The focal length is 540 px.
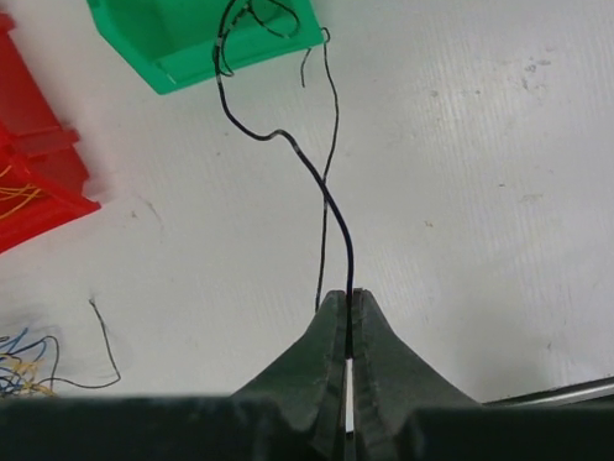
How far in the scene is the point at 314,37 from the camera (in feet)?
1.125

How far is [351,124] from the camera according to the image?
391mm

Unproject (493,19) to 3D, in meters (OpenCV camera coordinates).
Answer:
(0.129, -0.147, 0.356)

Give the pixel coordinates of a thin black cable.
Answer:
(310, 167)

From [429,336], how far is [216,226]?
0.642 feet

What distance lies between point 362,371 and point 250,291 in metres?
0.361

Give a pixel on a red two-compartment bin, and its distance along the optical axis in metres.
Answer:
(40, 167), 0.361 metres

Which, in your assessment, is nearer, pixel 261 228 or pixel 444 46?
pixel 444 46

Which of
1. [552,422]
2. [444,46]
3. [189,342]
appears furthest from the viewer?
[189,342]

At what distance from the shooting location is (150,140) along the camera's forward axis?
415 millimetres

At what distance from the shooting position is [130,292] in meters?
0.454

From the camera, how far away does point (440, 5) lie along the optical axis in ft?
1.176

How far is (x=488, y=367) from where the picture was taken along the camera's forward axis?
0.437m

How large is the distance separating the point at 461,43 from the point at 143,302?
1.061ft

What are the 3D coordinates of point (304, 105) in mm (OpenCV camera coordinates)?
(-2, -92, 392)

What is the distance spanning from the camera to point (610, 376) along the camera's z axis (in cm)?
42.6

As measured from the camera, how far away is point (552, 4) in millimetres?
348

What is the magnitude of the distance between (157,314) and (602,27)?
1.331ft

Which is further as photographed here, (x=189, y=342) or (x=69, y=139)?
(x=189, y=342)
